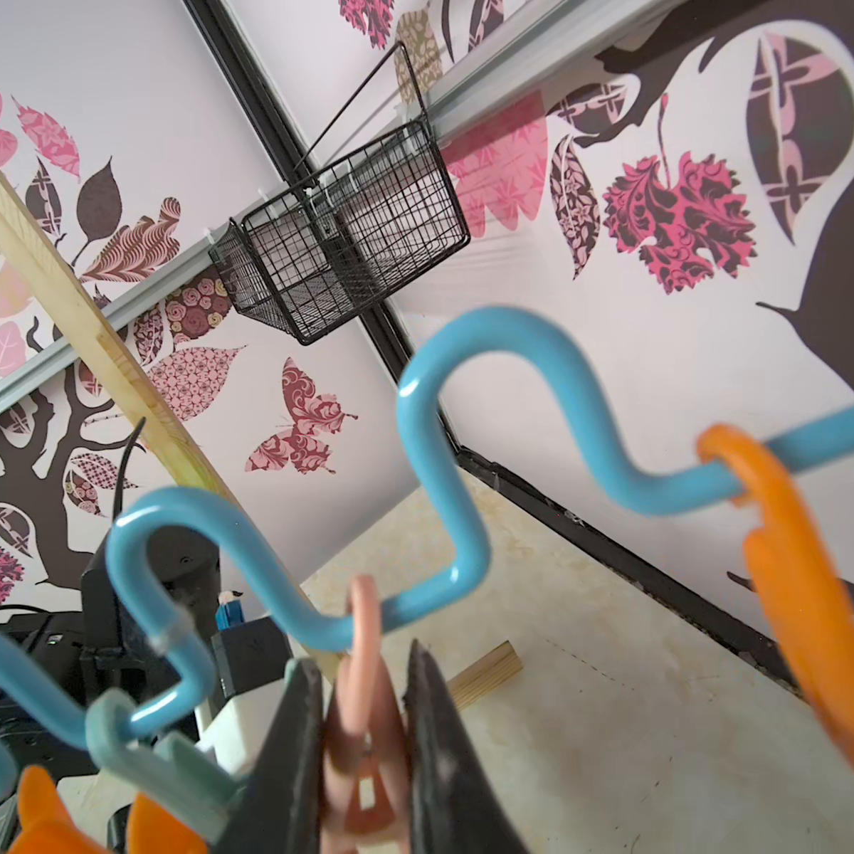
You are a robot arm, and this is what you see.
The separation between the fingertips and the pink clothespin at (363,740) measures 2.5 cm.
